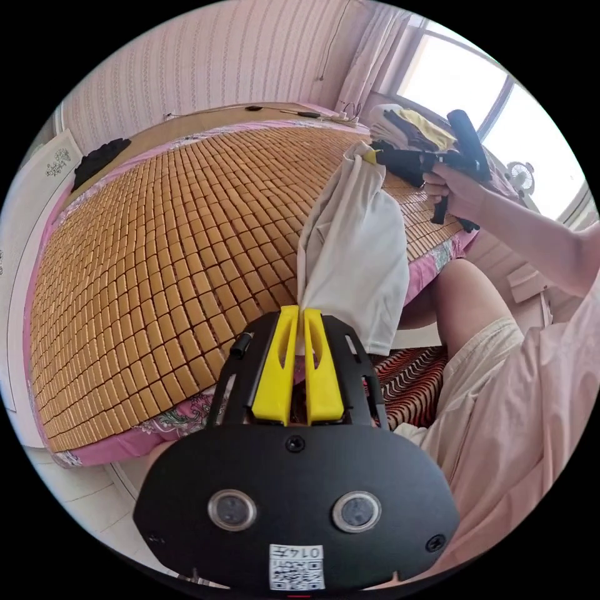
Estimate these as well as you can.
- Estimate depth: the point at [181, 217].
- ~26.5 cm
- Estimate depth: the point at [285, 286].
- ~25.4 cm
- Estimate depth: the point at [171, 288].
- ~21.5 cm
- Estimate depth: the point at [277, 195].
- ~32.8 cm
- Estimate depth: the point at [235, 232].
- ~27.1 cm
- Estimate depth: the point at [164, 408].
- ~15.8 cm
